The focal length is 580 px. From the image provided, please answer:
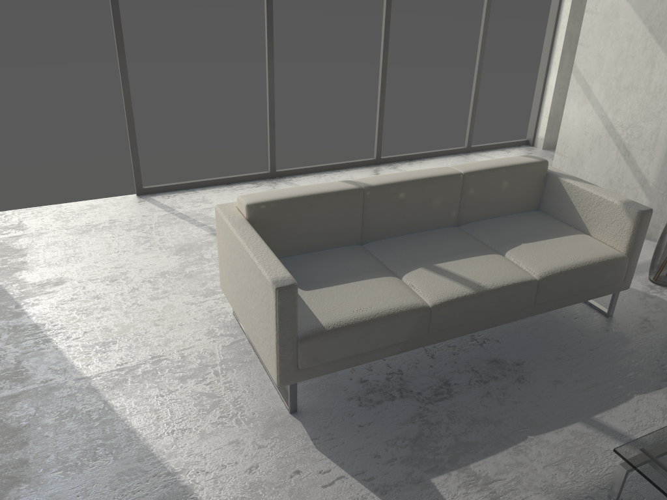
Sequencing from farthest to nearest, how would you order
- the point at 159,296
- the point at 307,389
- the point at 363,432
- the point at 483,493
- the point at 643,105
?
1. the point at 643,105
2. the point at 159,296
3. the point at 307,389
4. the point at 363,432
5. the point at 483,493

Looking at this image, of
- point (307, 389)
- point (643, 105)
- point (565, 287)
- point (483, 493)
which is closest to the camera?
point (483, 493)

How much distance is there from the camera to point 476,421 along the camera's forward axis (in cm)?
226

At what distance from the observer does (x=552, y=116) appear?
5.40 m

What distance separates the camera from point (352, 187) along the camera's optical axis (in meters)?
2.66

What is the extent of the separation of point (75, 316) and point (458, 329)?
1.83 metres

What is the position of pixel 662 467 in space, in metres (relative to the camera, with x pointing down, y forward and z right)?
(0.69, 1.83, 1.05)

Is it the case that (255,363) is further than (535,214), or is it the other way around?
(535,214)

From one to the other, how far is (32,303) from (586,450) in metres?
2.61

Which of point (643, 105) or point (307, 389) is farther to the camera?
point (643, 105)

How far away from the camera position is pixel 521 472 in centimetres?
204

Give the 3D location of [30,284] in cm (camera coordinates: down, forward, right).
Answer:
(18, 307, -161)

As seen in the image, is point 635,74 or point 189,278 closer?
point 189,278

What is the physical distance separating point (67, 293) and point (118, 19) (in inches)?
71.7

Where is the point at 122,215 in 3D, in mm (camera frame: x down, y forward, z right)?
(-235, 3900, -1427)

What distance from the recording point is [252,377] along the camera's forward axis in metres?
2.45

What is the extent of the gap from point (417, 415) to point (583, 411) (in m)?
0.68

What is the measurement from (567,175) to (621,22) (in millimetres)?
1382

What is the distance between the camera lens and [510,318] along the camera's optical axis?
258cm

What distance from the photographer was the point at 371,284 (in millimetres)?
2420

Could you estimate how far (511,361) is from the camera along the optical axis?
2604mm

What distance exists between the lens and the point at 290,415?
226cm

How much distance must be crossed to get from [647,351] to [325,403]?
155 cm
